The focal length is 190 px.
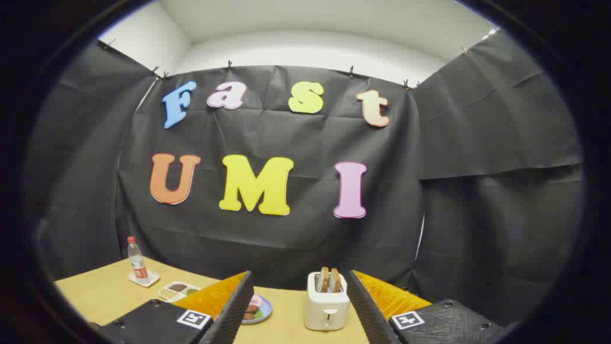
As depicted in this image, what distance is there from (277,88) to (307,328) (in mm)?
1278

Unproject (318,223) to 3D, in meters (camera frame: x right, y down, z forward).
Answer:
(0.060, 0.271, 0.834)

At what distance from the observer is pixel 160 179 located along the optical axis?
0.81 metres

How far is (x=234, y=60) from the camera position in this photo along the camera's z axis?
41.91 inches

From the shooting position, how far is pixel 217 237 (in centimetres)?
78.7

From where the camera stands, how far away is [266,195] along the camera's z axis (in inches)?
33.98

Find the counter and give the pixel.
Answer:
(286, 340)

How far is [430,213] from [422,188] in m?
0.16

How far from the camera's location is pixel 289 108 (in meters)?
0.98

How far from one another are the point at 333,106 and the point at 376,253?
92.8 cm

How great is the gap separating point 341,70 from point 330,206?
1029 mm

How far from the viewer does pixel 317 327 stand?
343 millimetres

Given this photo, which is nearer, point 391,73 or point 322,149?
point 322,149

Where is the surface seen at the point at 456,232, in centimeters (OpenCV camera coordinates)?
(66.0, 27.6, 57.8)

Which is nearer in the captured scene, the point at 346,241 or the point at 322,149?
the point at 346,241

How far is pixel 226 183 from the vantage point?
2.823ft

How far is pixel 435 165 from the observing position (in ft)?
2.64

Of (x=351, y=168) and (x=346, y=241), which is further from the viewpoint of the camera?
(x=351, y=168)
